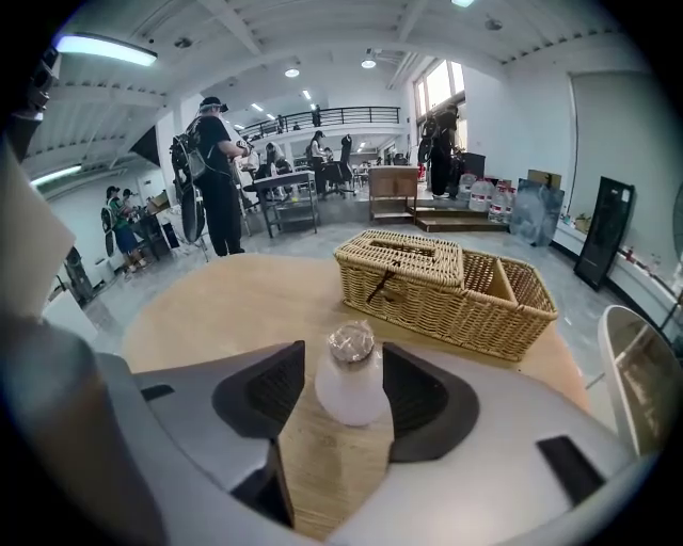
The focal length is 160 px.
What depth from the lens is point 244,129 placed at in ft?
18.000

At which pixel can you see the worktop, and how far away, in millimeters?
(203, 304), 325 millimeters

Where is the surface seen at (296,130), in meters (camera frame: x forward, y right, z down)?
(5.715, -2.045, -6.043)

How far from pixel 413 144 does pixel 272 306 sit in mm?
8154

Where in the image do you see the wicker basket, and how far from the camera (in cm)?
(443, 283), 17.1 cm

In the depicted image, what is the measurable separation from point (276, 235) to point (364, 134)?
22.462ft

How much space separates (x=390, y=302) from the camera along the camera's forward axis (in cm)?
23.4

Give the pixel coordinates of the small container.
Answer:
[349, 394]

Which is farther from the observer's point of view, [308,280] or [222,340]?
[308,280]

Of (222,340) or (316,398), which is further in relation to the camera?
(222,340)

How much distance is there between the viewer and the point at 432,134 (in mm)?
2082

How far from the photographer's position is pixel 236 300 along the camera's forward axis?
13.19 inches

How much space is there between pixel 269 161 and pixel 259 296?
307.4 cm

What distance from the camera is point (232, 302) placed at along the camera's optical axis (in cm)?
32.8

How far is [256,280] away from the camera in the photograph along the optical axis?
15.53 inches

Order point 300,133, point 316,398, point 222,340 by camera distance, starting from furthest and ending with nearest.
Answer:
1. point 300,133
2. point 222,340
3. point 316,398

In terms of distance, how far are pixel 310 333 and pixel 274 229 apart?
2.604 meters

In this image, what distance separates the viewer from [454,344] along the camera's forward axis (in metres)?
0.203

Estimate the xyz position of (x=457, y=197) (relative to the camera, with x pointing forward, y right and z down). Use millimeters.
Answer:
(2491, 2115, -1297)

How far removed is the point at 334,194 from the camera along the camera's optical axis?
118.85 inches
